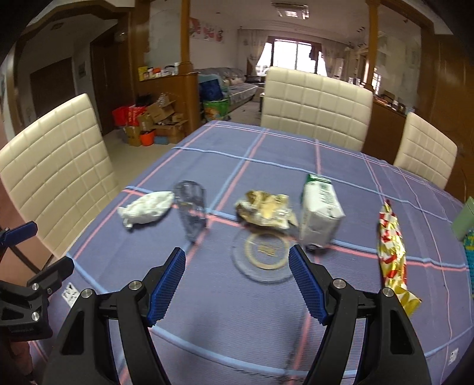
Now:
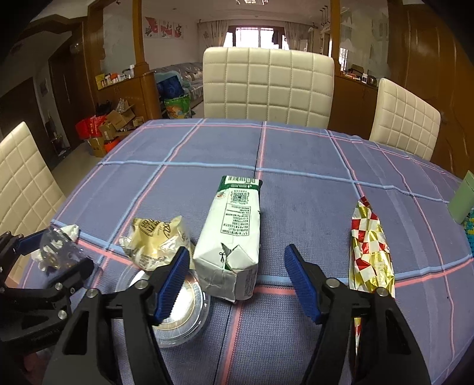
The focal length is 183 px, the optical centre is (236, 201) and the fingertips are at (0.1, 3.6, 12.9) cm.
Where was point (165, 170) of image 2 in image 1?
[249, 164]
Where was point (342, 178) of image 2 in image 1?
[372, 190]
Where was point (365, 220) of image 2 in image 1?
[388, 214]
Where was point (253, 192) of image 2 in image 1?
[330, 186]
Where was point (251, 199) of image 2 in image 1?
[330, 189]
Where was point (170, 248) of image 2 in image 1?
[282, 212]
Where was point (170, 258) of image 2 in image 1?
[281, 218]
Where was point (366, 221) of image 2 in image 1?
[388, 215]
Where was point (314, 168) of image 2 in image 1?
[353, 180]
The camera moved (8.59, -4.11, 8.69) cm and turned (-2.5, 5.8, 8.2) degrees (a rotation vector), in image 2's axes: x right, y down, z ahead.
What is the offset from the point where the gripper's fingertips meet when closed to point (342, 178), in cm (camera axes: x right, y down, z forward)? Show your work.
Same point in image 1: (372, 190)
Lens distortion: too large to triangulate
Depth ≈ 24.9 cm
Right of the camera ≈ 16.4 cm
Down from the camera ≈ -3.6 cm
Offset = (right, down, depth) - fingertips = (16.4, -3.6, 24.9) - (0.1, 3.6, 12.9) = (16.3, -7.2, 12.0) cm
Is that point where the fingertips would close? no
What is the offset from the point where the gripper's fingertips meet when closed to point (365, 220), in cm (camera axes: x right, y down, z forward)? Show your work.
Same point in image 1: (388, 214)
Lens distortion: too large to triangulate
Depth ≈ 14.9 cm
Right of the camera ≈ 12.9 cm
Down from the camera ≈ 1.9 cm
Offset = (right, down, depth) - fingertips = (12.9, 1.9, 14.9) - (0.1, 3.6, 12.9) = (12.8, -1.7, 2.0) cm
Is that point where the fingertips would close? no
